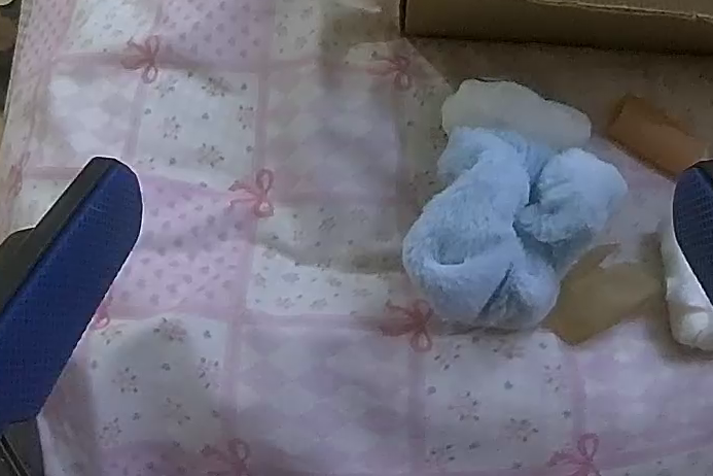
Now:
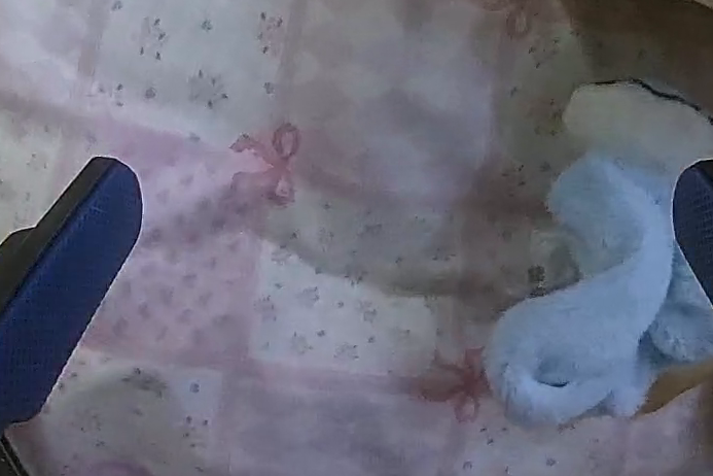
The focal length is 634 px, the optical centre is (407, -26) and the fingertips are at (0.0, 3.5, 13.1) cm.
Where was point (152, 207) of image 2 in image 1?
[173, 222]
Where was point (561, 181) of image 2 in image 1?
[442, 156]
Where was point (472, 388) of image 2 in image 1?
[423, 327]
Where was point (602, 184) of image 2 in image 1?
[460, 139]
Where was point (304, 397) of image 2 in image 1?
[290, 334]
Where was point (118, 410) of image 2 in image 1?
[151, 366]
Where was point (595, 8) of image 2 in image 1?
[458, 66]
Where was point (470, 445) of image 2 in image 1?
[429, 371]
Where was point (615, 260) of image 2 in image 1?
[469, 167]
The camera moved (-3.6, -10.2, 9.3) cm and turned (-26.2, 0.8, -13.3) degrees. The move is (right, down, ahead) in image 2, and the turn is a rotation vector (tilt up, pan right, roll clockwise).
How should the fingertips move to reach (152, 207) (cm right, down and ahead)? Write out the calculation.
In image 1: (173, 222)
Lens distortion: significant, but it mostly cancels in the depth
With the camera's turn undone = (173, 222) rotated by (26.2, -0.8, 13.3) degrees = (159, -135)
Shift in y = -135 - 207 = -342 px
Pixels from centre = -135 - (-26) = -109 px
Depth = (focal length · move down - pixels from centre · move ahead) / shift = (634 · (-10.2) - (-109) · 9.3) / (-342) = (-6466.8 - (-1013.7)) / (-342) = -5453.1 / (-342) = 15.9 cm
Right of the camera ≈ -7.2 cm
Down from the camera ≈ 6.6 cm
From the fingertips = (right, down, depth) - fingertips = (-7.2, 6.6, 15.9) - (0.0, 3.5, 13.1) = (-7.2, 3.1, 2.8) cm
Between the fingers? no
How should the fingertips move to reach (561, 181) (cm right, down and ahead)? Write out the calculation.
In image 1: (442, 156)
Lens distortion: significant, but it mostly cancels in the depth
With the camera's turn undone = (442, 156) rotated by (26.2, -0.8, 13.3) degrees = (424, -135)
Shift in y = -135 - 181 = -316 px
Pixels from centre = -135 - (-26) = -109 px
Depth = (focal length · move down - pixels from centre · move ahead) / shift = (634 · (-10.2) - (-109) · 9.3) / (-316) = (-6466.8 - (-1013.7)) / (-316) = -5453.1 / (-316) = 17.3 cm
Right of the camera ≈ 4.5 cm
Down from the camera ≈ 6.0 cm
From the fingertips = (right, down, depth) - fingertips = (4.5, 6.0, 17.3) - (0.0, 3.5, 13.1) = (4.5, 2.5, 4.2) cm
Between the fingers? no
